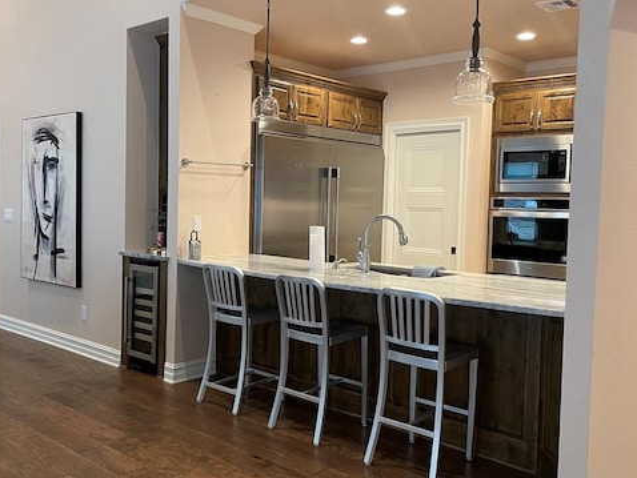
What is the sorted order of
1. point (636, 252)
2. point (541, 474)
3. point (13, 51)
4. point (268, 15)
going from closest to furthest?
point (636, 252)
point (541, 474)
point (268, 15)
point (13, 51)

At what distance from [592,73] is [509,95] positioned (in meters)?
3.18

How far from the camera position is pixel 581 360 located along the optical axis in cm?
274

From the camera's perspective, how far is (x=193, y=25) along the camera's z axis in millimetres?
4594

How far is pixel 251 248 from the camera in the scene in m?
5.32

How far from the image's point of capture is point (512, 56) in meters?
5.90

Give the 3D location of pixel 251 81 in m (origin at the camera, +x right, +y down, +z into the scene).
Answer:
(-0.52, -1.21, 5.07)

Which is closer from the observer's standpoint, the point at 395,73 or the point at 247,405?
the point at 247,405

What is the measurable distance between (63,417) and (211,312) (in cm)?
108

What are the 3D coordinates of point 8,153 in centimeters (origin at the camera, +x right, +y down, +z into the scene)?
(-293, -81, 612)

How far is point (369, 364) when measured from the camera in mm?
3923

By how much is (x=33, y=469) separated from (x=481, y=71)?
2.95m

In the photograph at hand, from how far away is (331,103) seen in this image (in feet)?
19.7

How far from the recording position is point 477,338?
11.5 ft

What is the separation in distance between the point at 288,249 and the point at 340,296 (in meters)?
1.48

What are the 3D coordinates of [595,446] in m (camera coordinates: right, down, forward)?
(1.12, 0.85, 2.74)

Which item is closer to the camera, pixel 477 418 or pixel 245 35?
pixel 477 418

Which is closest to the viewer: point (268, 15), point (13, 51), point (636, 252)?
point (636, 252)

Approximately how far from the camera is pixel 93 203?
17.2 ft

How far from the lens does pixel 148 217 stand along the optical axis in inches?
202

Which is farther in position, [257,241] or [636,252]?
[257,241]

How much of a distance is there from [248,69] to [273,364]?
2.23 meters

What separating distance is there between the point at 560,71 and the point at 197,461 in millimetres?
4678
